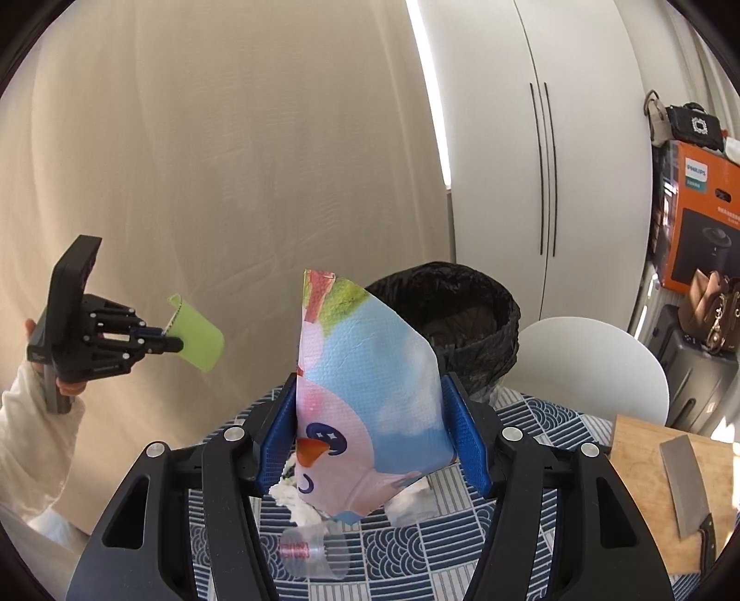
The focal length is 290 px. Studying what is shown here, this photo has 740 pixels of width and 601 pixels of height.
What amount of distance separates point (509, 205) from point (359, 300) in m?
1.30

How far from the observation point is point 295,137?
0.64 metres

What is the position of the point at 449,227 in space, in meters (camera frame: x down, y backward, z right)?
(-0.410, -1.390, 0.417)

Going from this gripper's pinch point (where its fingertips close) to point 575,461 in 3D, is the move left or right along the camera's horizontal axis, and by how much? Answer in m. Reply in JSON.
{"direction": "right", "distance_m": 0.063}

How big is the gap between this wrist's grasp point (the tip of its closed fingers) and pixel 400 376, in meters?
0.04

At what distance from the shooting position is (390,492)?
3.96 inches

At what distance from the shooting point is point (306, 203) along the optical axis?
0.73m

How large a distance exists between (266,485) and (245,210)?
0.66 meters

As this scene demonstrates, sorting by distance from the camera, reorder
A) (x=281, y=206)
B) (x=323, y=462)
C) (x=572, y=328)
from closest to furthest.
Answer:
(x=323, y=462) < (x=572, y=328) < (x=281, y=206)

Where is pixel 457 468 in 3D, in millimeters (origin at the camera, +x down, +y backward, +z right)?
(226, -339, 124)

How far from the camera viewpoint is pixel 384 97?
0.83 meters

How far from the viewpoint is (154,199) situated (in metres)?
0.42

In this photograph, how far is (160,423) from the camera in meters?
0.50

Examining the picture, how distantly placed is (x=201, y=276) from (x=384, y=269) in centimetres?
65.6

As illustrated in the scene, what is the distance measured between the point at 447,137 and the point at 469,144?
117mm

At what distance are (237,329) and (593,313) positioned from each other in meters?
1.46

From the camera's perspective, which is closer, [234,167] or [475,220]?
[234,167]

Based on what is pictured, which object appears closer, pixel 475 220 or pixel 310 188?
pixel 310 188

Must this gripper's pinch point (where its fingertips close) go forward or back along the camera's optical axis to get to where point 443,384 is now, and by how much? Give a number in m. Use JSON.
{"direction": "back", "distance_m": 0.020}

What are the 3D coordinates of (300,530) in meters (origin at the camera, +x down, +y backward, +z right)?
(0.250, -0.239, -0.076)

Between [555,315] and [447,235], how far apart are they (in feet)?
2.28

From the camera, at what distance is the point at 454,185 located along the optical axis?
1267 mm

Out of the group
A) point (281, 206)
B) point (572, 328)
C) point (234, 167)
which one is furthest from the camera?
point (281, 206)

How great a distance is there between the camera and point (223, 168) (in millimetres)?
527

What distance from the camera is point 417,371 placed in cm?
10.0

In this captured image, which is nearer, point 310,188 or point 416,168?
point 310,188

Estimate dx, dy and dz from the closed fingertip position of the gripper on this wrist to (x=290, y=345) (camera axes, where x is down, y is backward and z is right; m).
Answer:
(0.072, -0.662, -0.225)
